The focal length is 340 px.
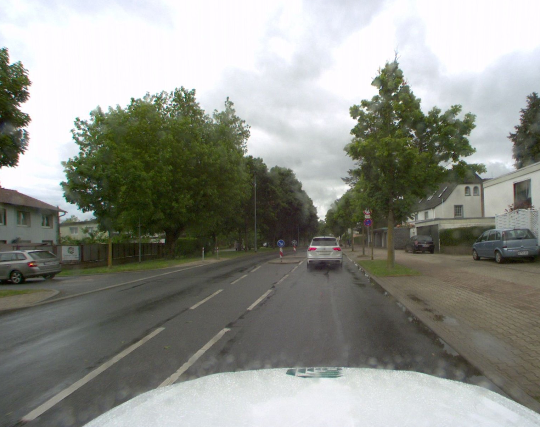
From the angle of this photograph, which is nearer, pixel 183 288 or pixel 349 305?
pixel 349 305

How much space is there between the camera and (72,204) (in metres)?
21.1

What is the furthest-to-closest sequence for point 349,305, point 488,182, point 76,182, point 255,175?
point 255,175 → point 488,182 → point 76,182 → point 349,305

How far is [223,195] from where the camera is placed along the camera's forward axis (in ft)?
97.9

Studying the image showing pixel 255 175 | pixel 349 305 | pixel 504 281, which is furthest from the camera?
pixel 255 175

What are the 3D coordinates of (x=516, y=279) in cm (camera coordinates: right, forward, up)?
(735, 933, -194)

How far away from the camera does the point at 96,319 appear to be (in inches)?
262

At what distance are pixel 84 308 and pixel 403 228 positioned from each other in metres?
36.0

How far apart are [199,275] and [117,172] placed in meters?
10.0

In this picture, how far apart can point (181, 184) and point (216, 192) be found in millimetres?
3074

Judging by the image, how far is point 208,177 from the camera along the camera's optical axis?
30009 mm

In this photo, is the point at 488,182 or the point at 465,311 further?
the point at 488,182

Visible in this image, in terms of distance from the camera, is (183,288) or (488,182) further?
(488,182)

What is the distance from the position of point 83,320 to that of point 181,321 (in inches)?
75.2

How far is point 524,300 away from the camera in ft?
21.8

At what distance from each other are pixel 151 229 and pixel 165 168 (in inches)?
294

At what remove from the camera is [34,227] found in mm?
39062

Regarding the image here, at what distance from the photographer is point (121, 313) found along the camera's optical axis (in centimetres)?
744

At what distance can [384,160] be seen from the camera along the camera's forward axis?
14.0 metres

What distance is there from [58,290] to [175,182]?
16543 mm

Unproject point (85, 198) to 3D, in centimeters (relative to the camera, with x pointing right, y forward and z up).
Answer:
(-961, 1964, 70)

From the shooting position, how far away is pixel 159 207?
26.5 m

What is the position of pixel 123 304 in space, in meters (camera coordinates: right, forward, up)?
(-3.32, 8.25, -2.08)
